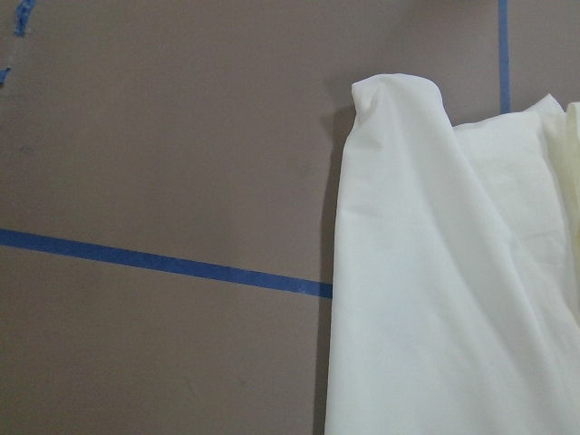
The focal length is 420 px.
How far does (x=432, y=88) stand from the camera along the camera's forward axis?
32.2 cm

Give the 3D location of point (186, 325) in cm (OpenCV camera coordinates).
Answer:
(-6.7, 6.8, 27.0)

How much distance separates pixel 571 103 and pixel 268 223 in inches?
11.74

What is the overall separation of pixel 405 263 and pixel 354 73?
163 millimetres

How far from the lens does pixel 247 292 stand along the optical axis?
0.28 m

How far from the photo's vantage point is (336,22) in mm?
361

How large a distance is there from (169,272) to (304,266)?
0.298 ft

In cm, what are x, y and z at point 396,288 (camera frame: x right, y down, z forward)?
(7.4, 4.8, 29.5)

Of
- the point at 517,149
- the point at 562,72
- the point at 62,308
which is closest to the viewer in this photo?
the point at 62,308

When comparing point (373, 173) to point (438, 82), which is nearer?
point (373, 173)

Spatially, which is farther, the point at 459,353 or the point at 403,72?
the point at 403,72

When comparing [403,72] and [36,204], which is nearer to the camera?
[36,204]

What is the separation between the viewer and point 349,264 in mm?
292

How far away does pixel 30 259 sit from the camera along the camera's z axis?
26.1 centimetres

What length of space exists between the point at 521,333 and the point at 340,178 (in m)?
0.17

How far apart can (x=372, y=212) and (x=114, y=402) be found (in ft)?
0.68

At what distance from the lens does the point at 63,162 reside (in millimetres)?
281

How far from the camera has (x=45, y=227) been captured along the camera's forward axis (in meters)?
0.27

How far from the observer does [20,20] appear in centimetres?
30.1

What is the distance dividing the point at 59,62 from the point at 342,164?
8.48 inches

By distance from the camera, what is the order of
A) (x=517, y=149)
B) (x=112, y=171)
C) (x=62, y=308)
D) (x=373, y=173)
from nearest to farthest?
(x=62, y=308), (x=112, y=171), (x=373, y=173), (x=517, y=149)

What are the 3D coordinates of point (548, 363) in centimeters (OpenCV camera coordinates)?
(19.0, 10.6, 30.9)

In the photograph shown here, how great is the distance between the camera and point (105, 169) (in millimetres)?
285
